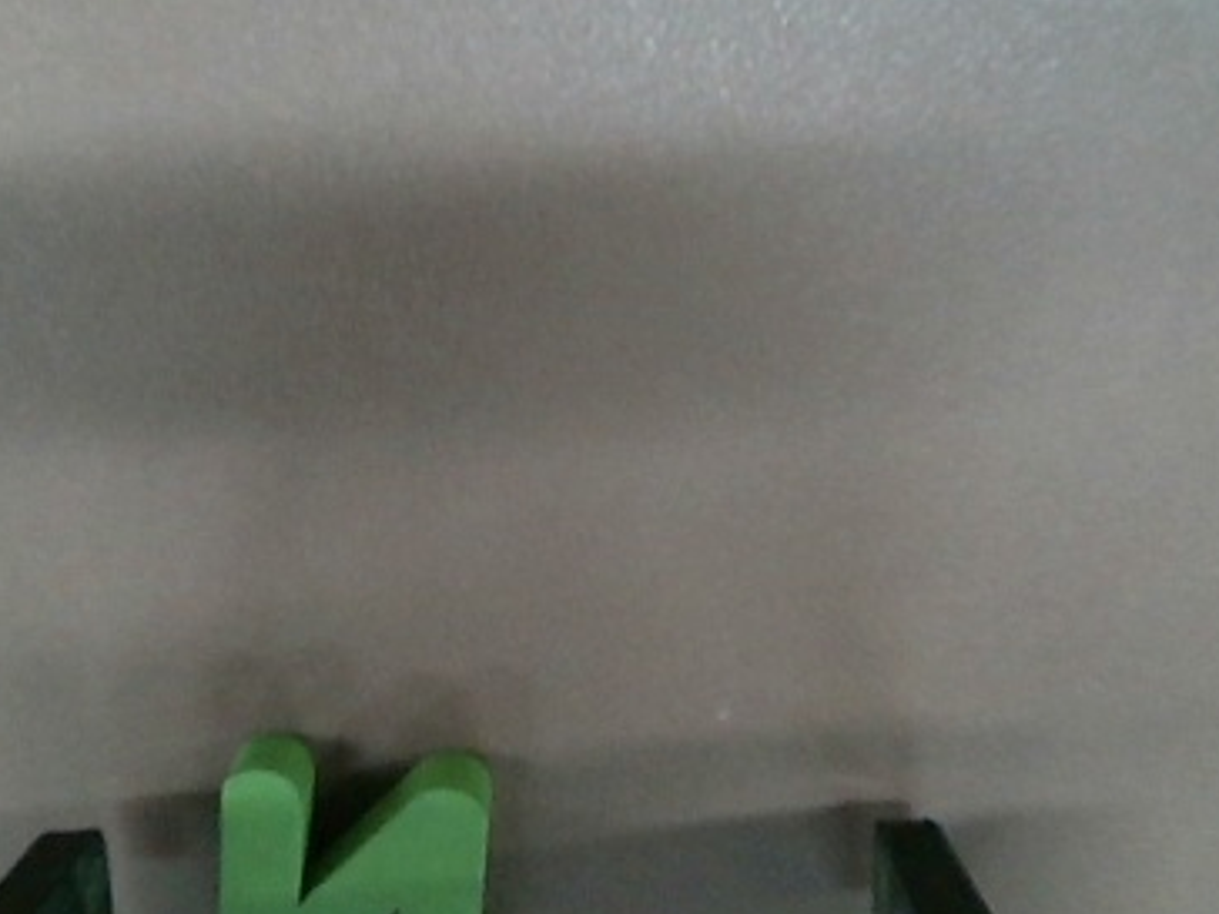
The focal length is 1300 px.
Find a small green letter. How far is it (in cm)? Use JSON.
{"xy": [413, 858], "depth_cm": 14.1}
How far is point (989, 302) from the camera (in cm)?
13.5
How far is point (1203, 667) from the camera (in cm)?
14.2
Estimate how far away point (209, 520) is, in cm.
14.2
